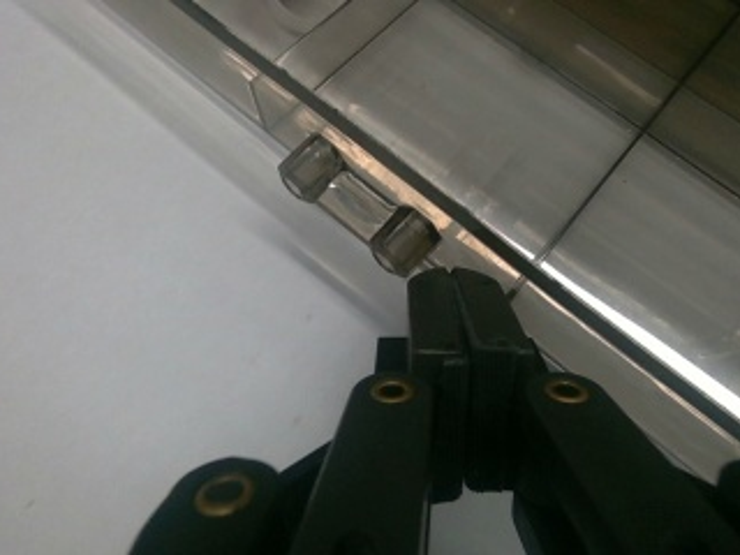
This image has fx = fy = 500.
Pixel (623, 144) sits 12.9 centimeters from the camera.
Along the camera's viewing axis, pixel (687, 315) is 11.3 centimeters out.
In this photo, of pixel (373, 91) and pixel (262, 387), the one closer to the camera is pixel (262, 387).
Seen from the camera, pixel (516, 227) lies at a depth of 12.0 centimeters.
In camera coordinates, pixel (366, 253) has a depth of 10.9 centimeters.
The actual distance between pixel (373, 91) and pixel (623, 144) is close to 6.7 centimeters.
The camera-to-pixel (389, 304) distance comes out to 10.5 centimeters.
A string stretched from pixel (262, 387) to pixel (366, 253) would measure 3.6 centimeters.
